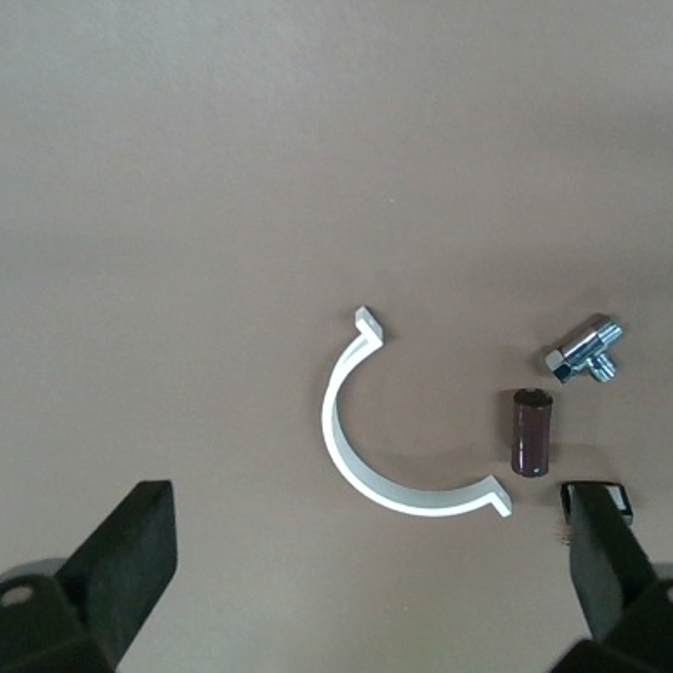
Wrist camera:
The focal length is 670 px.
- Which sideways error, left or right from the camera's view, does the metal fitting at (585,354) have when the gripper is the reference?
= right
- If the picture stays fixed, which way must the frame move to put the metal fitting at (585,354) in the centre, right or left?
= right
